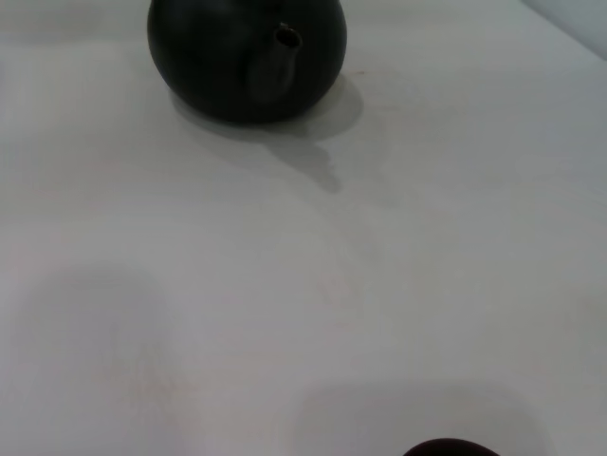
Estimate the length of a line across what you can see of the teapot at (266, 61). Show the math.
True span ≈ 12.3 cm
Opposite edges: (154, 61), (342, 61)
Span in pixels = 342 - 154 = 188 px
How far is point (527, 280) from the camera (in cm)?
30.8
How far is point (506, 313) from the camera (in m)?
0.289
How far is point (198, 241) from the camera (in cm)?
30.8
